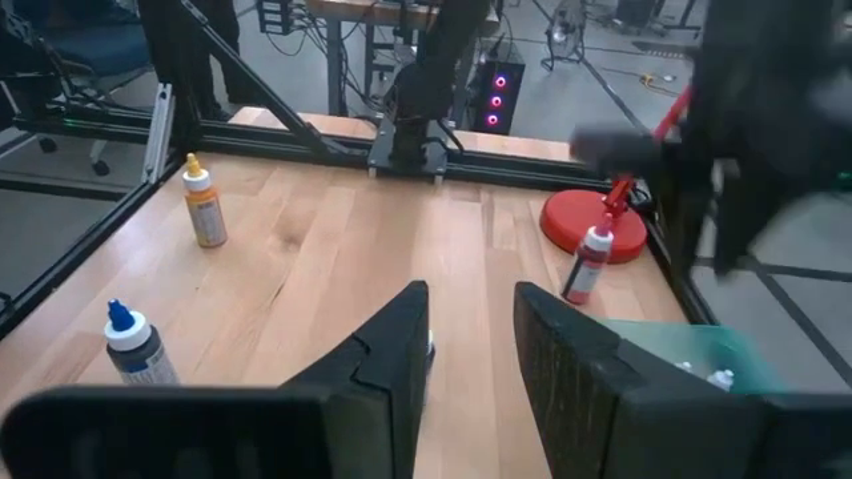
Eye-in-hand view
the tiny bottle located at (203,194) actual length: 11.6cm.
width across the tiny bottle located at (203,194): 3.5cm.
